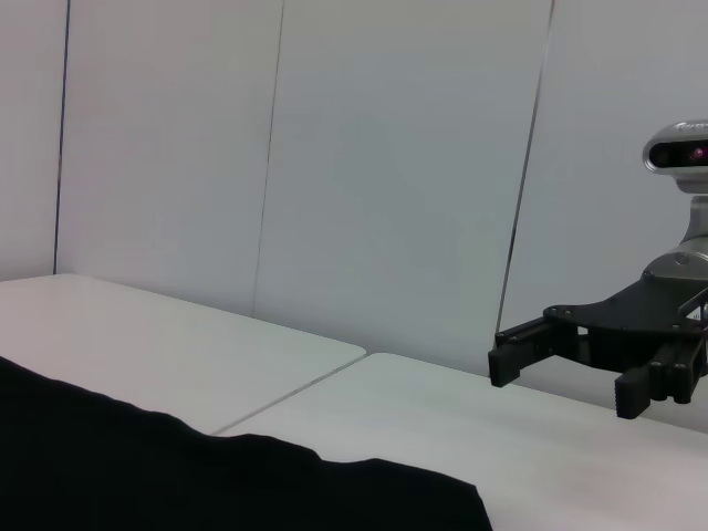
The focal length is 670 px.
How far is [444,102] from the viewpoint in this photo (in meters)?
0.899

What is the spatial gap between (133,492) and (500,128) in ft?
2.044

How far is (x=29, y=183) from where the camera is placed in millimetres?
1095

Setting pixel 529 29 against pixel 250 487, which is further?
pixel 529 29

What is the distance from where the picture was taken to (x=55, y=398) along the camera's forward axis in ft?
2.081

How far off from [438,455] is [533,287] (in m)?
0.328

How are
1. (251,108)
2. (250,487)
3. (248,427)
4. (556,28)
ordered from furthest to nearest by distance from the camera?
(251,108) → (556,28) → (248,427) → (250,487)

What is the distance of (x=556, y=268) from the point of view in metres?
0.865

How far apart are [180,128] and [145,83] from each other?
0.317 feet

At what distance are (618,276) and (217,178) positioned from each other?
59.5cm

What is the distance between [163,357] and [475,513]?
42.7 centimetres

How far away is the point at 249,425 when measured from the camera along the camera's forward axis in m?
0.645

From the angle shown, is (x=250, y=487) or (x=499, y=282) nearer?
(x=250, y=487)

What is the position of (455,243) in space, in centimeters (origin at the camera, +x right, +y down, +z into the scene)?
(14.8, -3.4, 91.4)

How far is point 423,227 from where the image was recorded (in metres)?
0.929

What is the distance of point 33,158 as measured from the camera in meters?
1.098

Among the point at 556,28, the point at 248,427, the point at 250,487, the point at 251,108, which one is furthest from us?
the point at 251,108

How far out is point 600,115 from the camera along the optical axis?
2.705ft

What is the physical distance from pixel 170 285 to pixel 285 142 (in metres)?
0.311

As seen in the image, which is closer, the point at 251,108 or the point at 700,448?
the point at 700,448

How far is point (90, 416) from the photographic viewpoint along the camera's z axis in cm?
60.4

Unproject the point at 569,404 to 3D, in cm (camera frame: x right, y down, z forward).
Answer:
(27.2, 16.5, 82.9)

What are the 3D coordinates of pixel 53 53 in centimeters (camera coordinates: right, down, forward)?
(-47.5, -35.1, 110.6)
